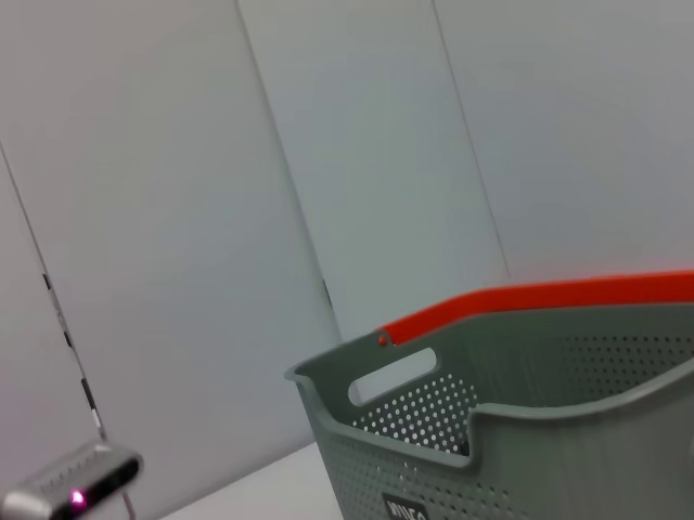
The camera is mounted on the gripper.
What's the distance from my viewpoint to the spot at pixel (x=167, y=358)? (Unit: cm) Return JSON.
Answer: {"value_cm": 93.9}
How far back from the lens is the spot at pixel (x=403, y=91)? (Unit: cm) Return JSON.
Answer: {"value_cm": 79.1}
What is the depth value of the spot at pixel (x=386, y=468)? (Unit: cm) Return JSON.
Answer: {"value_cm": 46.7}
